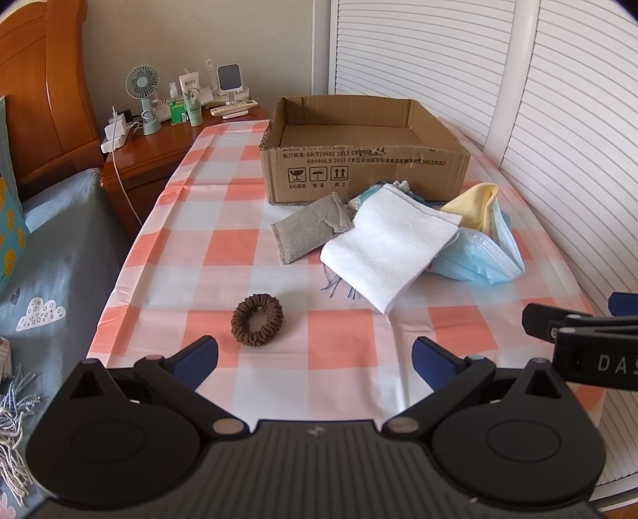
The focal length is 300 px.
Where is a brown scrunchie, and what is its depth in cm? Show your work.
Pixel: (264, 302)
Edge pixels: (244, 344), (270, 295)
Size in pixels = sqrt((270 - 244)**2 + (344 - 295)**2) = 55 px
Real size ~ 4.7 cm
Distance = focal length * real size / size in pixels = 300 * 4.7 / 55 = 25.6 cm
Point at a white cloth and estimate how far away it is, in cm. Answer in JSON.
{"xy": [397, 235], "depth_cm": 26.1}
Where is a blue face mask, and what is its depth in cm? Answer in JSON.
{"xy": [477, 258], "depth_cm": 26.0}
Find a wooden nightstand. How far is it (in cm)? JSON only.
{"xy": [147, 161], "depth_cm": 59.6}
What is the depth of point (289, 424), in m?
0.06
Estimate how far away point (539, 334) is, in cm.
12.7
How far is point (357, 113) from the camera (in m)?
0.50
